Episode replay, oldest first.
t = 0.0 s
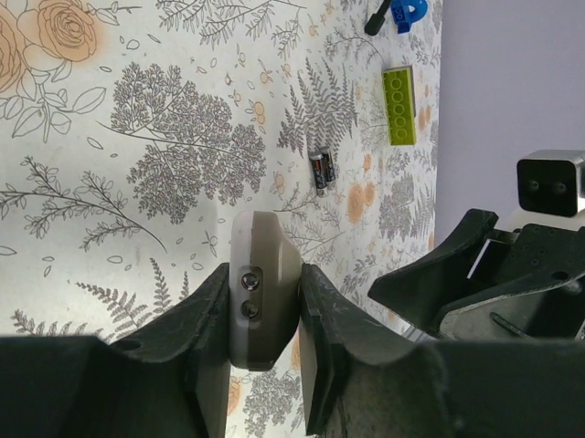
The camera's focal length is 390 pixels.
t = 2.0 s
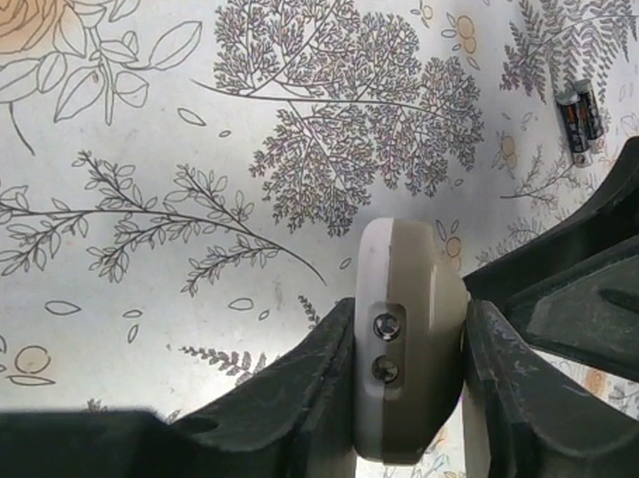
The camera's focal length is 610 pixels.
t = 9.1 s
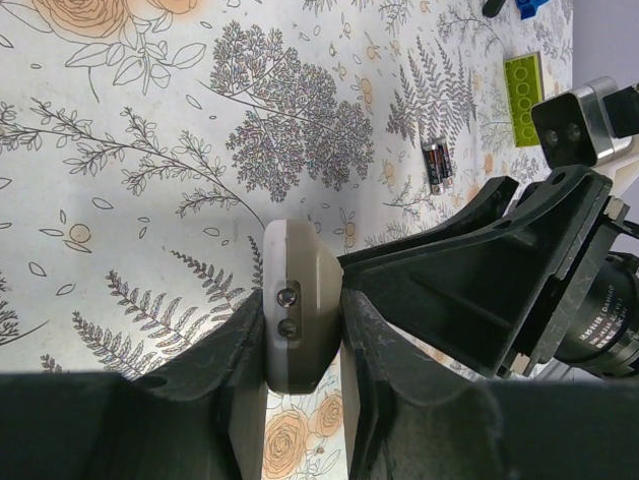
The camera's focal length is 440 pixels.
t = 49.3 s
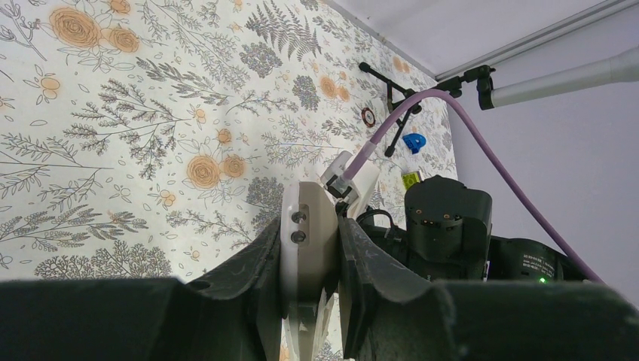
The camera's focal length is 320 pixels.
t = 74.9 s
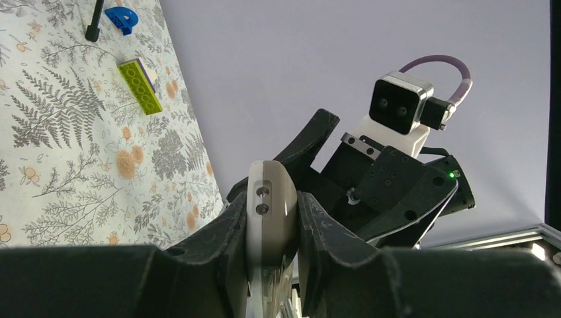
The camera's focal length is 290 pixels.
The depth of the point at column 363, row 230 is 18 cm.
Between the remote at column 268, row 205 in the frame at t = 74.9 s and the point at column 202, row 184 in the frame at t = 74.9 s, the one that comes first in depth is the remote at column 268, row 205 in the frame at t = 74.9 s.
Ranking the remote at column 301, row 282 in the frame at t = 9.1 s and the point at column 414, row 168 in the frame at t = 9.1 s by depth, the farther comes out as the point at column 414, row 168 in the frame at t = 9.1 s.
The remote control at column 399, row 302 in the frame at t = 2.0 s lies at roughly 11 cm from the camera.
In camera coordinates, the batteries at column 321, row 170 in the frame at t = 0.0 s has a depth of 36 cm.
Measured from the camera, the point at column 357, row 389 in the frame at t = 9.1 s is 9 cm away.
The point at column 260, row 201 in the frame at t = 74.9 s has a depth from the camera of 11 cm.
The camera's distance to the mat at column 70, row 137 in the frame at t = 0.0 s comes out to 18 cm.
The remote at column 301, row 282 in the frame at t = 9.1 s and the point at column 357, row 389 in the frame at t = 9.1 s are 3 cm apart.
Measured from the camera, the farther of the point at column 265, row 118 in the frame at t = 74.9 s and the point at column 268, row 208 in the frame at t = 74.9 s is the point at column 265, row 118 in the frame at t = 74.9 s.
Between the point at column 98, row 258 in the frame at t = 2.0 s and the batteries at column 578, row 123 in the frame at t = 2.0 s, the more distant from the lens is the batteries at column 578, row 123 in the frame at t = 2.0 s.
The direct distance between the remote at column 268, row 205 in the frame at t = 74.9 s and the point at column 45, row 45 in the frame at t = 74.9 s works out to 39 cm.
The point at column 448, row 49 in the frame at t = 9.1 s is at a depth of 38 cm.
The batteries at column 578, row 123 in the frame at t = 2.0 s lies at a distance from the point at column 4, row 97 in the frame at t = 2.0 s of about 26 cm.
